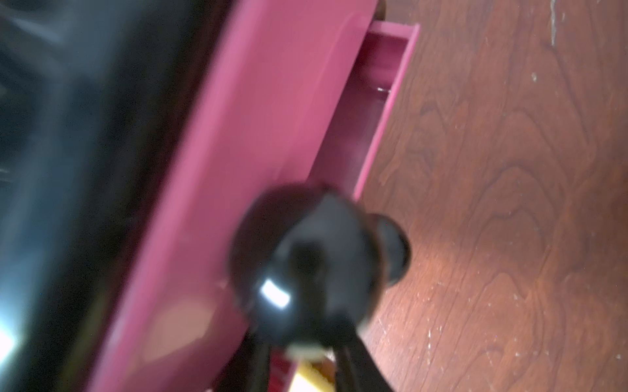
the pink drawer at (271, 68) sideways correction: Left: 0.8cm.
